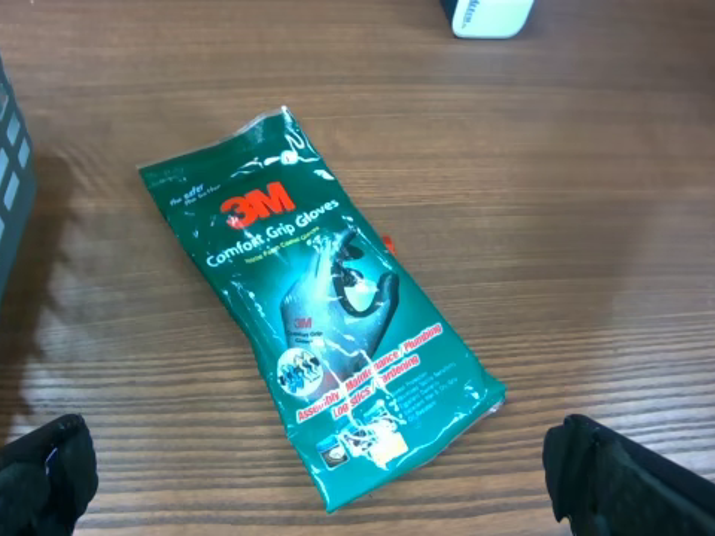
**Question:** How far off is pixel x=623, y=130 from whoever took this picture?
**Answer:** 521mm

**Question:** Depth to pixel x=450, y=381, please.
**Answer:** 321mm

**Question:** Need the closer of pixel x=659, y=478 and pixel x=96, y=225 to the camera.
**Answer:** Pixel x=659, y=478

**Question:** Which of pixel x=526, y=447 and pixel x=623, y=96 is the camera farther from?
**Answer:** Pixel x=623, y=96

**Question:** How far off is pixel x=596, y=311 from whoever took this picture?
**Answer:** 402mm

